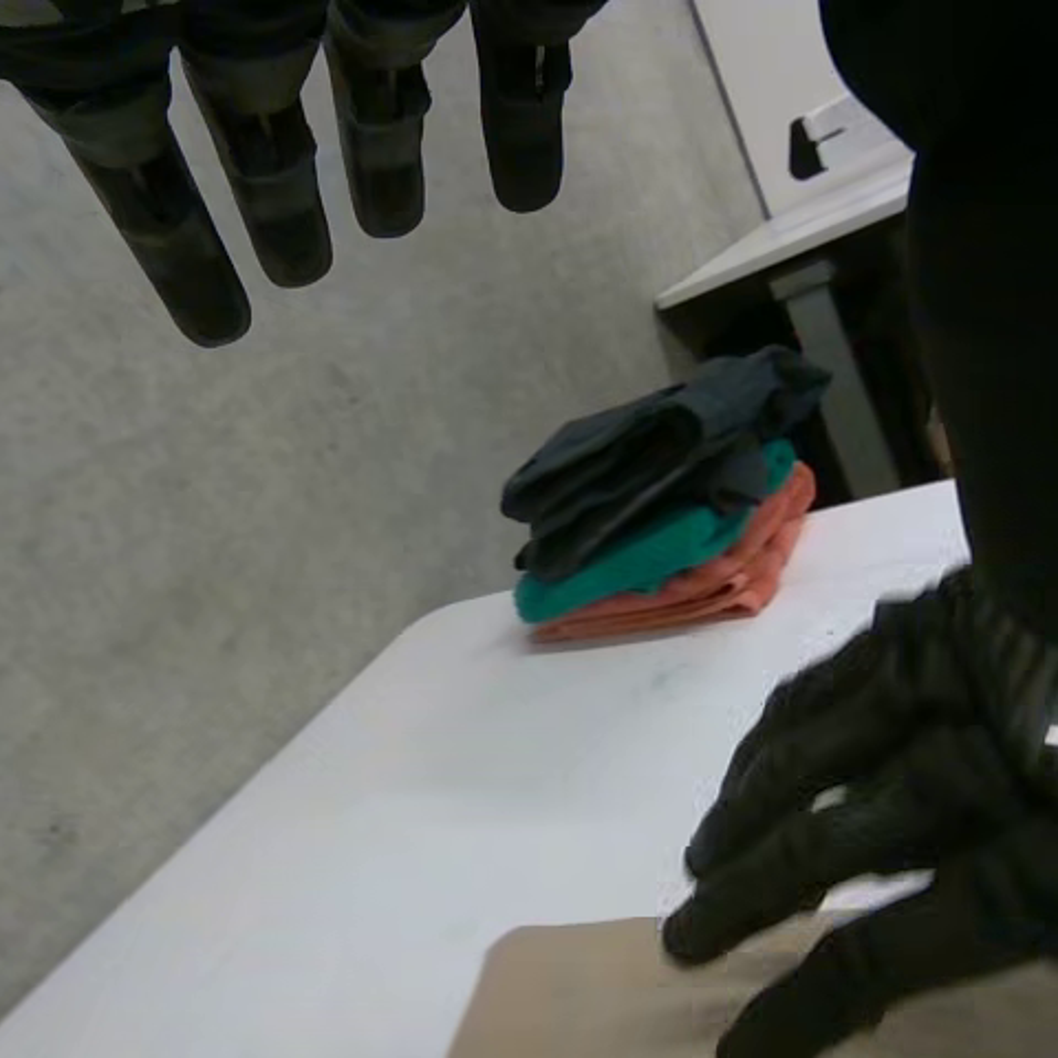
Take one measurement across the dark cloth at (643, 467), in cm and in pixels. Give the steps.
Physical span ≈ 25.8 cm
Edge pixels: (514, 519), (819, 397)
Span in the image = √((819 - 514)² + (519 - 397)²) = 328 px
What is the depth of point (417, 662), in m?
0.837
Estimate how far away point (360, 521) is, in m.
0.937
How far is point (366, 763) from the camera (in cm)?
67.3
